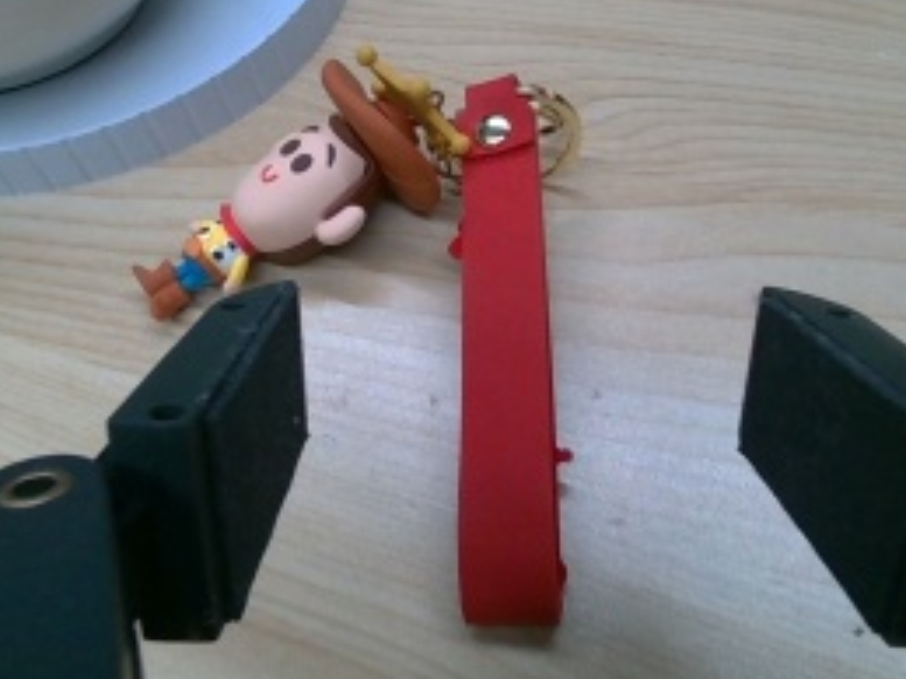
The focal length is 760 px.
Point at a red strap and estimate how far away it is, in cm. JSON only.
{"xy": [512, 572], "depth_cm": 12.5}
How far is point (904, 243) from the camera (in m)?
0.172
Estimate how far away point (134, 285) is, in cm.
18.1
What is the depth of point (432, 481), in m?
0.149
